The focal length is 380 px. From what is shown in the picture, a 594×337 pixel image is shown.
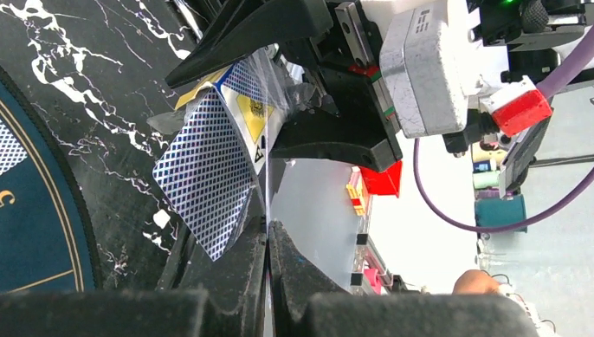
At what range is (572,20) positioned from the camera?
241 millimetres

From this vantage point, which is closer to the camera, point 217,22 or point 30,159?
point 217,22

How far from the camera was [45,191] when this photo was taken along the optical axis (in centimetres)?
28.3

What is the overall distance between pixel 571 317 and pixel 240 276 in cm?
287.1

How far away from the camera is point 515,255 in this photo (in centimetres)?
262.2

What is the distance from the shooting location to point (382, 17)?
17.7 centimetres

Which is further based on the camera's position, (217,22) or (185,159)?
(217,22)

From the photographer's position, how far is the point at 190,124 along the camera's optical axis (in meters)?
0.17

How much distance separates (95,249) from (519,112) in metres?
0.32

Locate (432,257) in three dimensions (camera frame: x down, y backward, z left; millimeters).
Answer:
(384, -1632, -579)

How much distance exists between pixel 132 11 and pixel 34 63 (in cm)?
13.3

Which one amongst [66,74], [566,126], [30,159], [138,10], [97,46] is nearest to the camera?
[30,159]

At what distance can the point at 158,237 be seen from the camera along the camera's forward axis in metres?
0.39

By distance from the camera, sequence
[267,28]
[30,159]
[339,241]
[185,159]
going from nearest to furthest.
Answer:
[185,159], [267,28], [30,159], [339,241]

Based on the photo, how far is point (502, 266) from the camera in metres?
2.61

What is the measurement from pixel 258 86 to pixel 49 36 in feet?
0.67

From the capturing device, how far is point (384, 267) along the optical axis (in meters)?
1.07

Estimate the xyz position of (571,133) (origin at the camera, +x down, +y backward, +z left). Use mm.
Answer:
(-254, -2892, -2030)

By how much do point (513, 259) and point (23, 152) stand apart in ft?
9.66

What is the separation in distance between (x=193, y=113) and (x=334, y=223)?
2.228 feet

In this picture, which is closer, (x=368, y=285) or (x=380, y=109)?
(x=380, y=109)

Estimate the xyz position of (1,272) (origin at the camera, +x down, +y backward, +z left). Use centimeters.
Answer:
(7.4, -24.9, 21.1)

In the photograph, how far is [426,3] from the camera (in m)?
0.15
